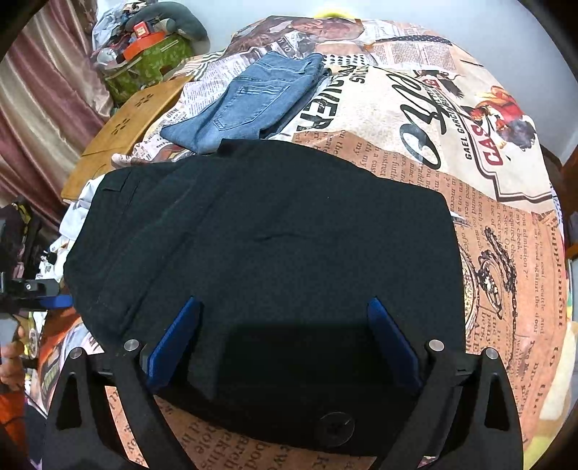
Query: Which sits closer to the camera, the brown cardboard sheet @ x=123, y=137 or the spot at pixel x=275, y=422, in this frame?
a: the spot at pixel x=275, y=422 b: the brown cardboard sheet @ x=123, y=137
Result: a
Query: Which sits closer to the camera, the spot at pixel x=423, y=80 or the spot at pixel x=299, y=176, in this frame?
a: the spot at pixel x=299, y=176 b: the spot at pixel x=423, y=80
Result: a
Query: Which sits closer to the camera, the spot at pixel x=203, y=376 or the spot at pixel x=436, y=185, in this frame?
a: the spot at pixel x=436, y=185 b: the spot at pixel x=203, y=376
Result: b
Query: Quick check: how far is the spot at pixel x=275, y=422 from the brown cardboard sheet @ x=123, y=137?
a: 4.257 metres b: 2.302 metres c: 1.245 metres d: 0.673 metres
Result: d
Query: Now find how far the spot at pixel x=236, y=338 is from the spot at pixel x=299, y=176.
a: 0.073 metres b: 0.228 metres c: 0.129 metres d: 0.402 metres
Result: c
Query: How far from the camera would you say the spot at pixel x=236, y=338 is?
a: 0.064 metres b: 0.111 metres
Result: b
